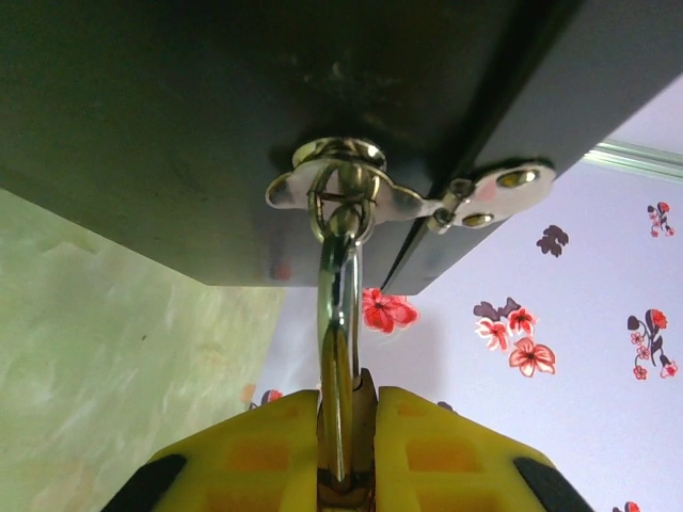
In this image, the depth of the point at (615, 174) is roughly 0.732 m.
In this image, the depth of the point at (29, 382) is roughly 0.140 m.
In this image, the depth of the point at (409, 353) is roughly 0.626 m.
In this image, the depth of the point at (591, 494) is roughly 0.570 m.
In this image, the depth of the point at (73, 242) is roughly 0.144 m.
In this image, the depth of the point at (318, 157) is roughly 0.068 m.
